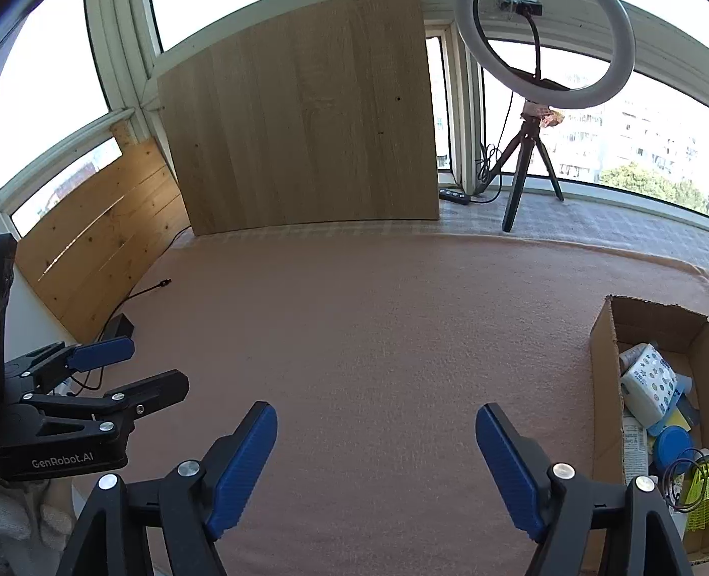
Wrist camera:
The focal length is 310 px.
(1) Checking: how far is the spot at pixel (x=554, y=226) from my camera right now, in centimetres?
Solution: 43.9 cm
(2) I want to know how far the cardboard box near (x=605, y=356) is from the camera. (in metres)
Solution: 0.213 m
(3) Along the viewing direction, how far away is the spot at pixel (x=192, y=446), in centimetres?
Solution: 27.7 cm
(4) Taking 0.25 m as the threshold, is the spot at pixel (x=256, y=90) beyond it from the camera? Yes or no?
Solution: yes
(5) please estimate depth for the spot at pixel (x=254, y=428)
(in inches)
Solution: 3.6 in
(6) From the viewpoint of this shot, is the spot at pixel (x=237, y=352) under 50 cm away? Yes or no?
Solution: yes
